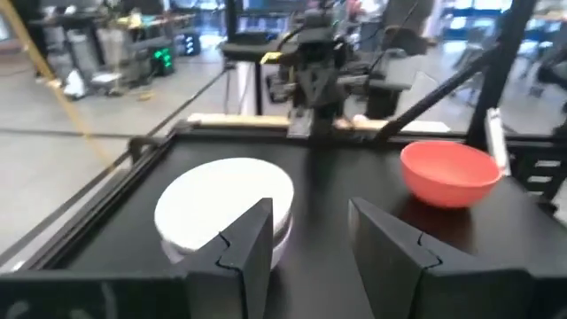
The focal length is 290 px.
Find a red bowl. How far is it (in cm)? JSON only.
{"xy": [447, 173], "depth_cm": 52.3}
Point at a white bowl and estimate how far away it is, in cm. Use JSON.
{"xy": [225, 208], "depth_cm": 33.5}
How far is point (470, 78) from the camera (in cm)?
61.4
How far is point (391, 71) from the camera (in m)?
1.098
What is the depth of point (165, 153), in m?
0.643
